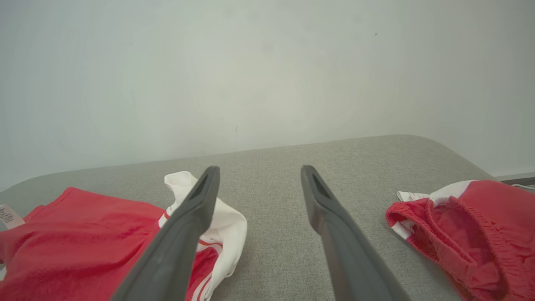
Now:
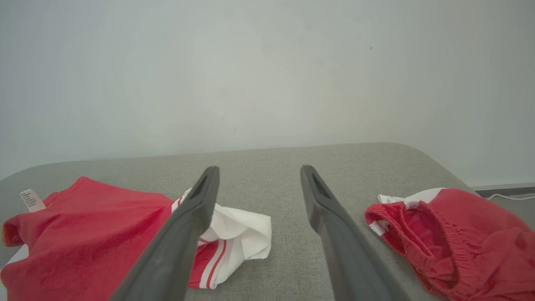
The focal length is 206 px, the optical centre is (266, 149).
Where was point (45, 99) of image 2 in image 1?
[40, 108]
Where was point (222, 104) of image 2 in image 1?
[221, 103]
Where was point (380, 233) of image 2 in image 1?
[405, 236]
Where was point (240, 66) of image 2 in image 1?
[237, 62]
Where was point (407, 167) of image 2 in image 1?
[425, 159]
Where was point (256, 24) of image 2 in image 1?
[252, 16]
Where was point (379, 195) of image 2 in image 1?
[399, 192]
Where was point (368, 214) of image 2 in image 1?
[389, 214]
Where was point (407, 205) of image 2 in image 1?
[435, 202]
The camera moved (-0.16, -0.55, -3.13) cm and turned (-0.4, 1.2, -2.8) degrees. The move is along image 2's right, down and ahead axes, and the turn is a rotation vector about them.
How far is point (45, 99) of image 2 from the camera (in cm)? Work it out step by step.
In image 1: (40, 108)
Lens distortion: too large to triangulate
Estimated depth ≈ 57.3 cm
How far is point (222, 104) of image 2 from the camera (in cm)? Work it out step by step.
In image 1: (221, 103)
Lens distortion: small
With the camera's turn undone = (221, 103) rotated by (0.4, -1.2, 2.8) degrees = (219, 99)
Shift in y = 99 − 104 = -5 px, too small to triangulate
Estimated depth ≈ 56.9 cm
